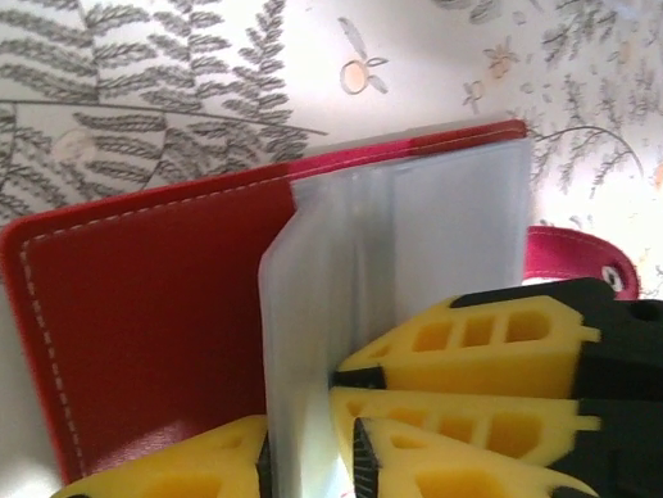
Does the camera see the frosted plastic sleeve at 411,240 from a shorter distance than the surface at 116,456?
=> No.
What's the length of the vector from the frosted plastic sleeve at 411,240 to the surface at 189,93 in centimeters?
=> 7.5 cm.
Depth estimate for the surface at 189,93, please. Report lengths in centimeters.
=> 9.7 cm.
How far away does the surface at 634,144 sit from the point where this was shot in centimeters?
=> 24.9 cm.
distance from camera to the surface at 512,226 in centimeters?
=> 17.8 cm.
